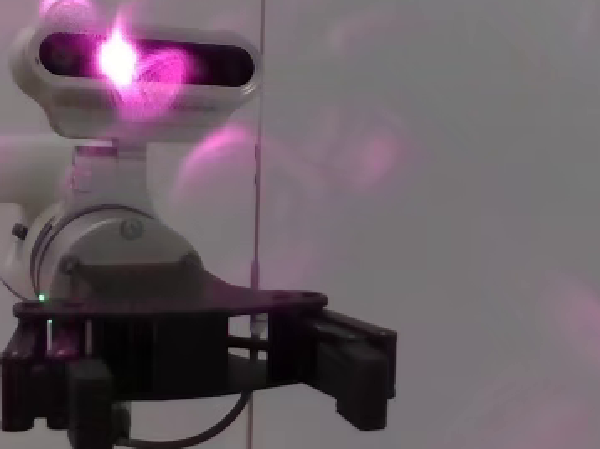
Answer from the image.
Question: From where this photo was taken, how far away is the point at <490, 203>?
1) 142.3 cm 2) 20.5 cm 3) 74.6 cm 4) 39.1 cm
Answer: 3)

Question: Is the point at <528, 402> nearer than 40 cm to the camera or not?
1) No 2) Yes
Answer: 1)

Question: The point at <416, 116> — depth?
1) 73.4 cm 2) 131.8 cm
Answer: 1)

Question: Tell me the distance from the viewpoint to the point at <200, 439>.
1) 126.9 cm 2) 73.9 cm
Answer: 2)

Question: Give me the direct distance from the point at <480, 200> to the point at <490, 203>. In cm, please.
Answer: 0.8 cm

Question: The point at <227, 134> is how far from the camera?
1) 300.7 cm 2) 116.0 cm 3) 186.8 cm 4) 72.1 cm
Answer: 4)

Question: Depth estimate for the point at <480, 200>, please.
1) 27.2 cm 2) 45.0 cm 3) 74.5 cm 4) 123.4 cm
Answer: 3)

